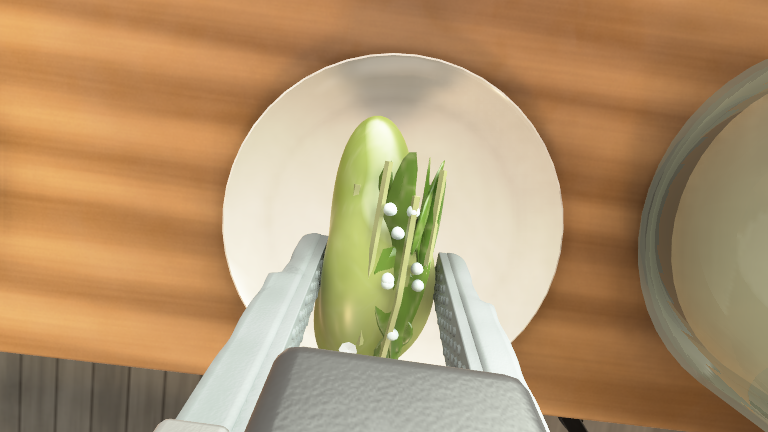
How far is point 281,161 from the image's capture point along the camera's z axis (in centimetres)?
25.3

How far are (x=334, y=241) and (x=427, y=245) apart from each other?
0.111 ft

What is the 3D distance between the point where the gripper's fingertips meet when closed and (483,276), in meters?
0.12

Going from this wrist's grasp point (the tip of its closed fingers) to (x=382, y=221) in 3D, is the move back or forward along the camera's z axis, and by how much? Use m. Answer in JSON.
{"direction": "back", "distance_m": 0.029}

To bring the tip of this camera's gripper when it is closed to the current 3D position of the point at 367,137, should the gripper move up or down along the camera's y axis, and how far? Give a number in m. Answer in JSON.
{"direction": "up", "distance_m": 0.048}

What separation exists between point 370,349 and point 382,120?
0.283 feet

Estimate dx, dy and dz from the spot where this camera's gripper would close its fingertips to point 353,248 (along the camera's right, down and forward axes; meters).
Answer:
(-0.009, -0.008, -0.032)

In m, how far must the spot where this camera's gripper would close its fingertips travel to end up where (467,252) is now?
0.11

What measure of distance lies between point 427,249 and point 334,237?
1.35 inches

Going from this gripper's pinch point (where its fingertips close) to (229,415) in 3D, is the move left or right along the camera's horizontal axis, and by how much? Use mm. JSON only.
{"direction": "left", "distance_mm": 28}

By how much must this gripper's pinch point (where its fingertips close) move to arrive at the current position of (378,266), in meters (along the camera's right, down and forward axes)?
(-0.001, -0.002, -0.030)

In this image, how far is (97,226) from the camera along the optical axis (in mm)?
264

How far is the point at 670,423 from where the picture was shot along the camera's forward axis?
285 millimetres

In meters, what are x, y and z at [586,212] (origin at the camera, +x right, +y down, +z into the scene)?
(0.136, -0.002, 0.266)

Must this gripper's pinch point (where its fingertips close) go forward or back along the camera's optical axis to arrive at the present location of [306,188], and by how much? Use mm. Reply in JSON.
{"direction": "forward", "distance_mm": 89}

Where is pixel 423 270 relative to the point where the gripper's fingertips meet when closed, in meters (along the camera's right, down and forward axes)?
(0.016, 0.001, -0.021)

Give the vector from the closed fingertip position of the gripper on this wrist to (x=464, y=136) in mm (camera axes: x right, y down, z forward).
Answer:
(53, -70, 86)

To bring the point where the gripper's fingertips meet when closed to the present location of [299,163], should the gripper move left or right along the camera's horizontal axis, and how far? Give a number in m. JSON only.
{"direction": "left", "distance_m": 0.053}

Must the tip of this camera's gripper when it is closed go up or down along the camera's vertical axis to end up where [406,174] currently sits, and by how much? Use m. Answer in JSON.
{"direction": "up", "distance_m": 0.033}

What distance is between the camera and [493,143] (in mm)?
252
